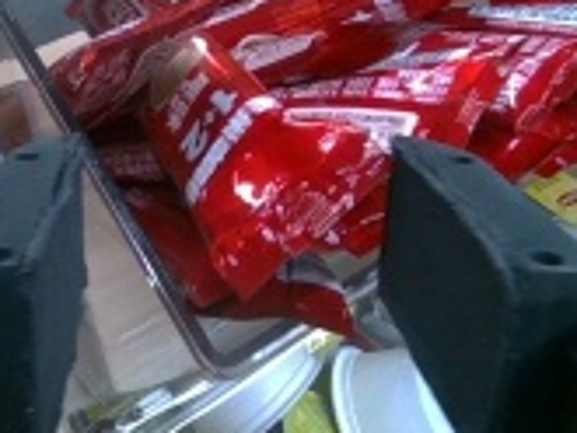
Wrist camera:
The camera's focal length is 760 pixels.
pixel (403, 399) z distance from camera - 26.4 cm
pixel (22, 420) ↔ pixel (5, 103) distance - 7.5 cm
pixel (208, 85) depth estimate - 12.6 cm
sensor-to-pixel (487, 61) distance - 10.6 cm
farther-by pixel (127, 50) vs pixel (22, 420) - 6.2 cm
